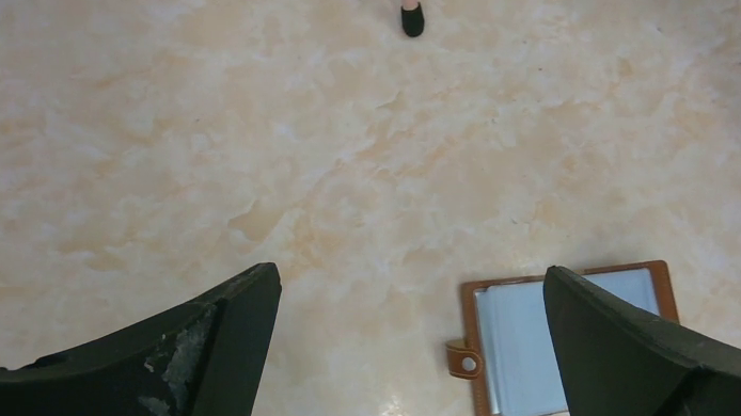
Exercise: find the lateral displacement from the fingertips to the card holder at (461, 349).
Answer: Right: 3.8 cm
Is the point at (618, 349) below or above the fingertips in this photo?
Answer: Below
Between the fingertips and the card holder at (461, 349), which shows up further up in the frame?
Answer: The fingertips
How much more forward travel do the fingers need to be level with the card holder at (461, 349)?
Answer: 5.8 cm
